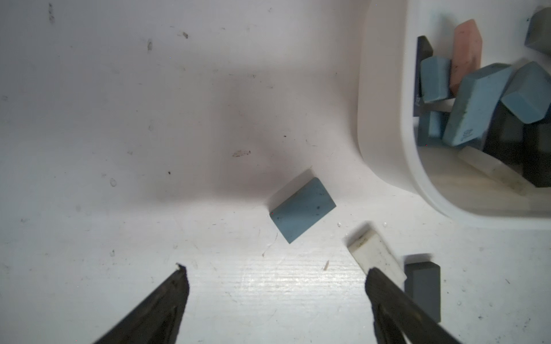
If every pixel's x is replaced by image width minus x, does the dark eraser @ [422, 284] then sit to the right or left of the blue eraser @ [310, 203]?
left
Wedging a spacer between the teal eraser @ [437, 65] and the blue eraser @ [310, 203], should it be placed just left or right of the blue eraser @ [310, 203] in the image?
right
